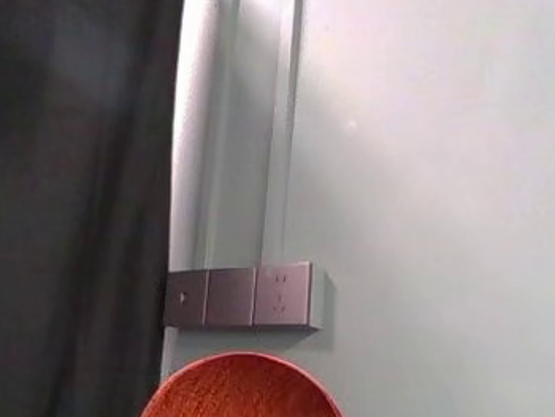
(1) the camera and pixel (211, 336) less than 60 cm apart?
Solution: no
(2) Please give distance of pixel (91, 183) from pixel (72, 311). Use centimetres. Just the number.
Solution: 20.2
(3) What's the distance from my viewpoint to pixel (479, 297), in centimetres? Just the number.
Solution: 76.2
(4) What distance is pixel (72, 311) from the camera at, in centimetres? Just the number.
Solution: 91.1
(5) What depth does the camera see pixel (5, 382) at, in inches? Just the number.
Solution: 32.7
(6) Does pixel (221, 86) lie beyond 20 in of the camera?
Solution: yes
